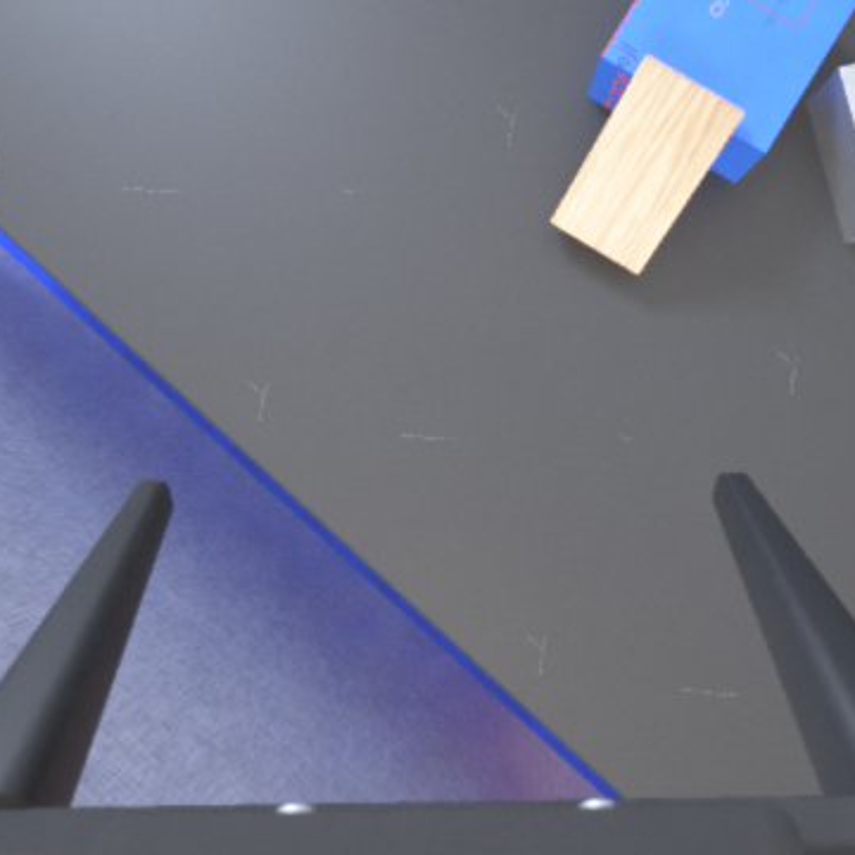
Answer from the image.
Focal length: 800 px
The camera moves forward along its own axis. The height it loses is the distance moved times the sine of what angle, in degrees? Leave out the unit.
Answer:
87
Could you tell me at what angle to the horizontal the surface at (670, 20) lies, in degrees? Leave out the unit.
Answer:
0
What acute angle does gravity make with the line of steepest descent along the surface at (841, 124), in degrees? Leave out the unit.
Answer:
1
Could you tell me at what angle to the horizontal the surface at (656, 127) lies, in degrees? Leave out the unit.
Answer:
34
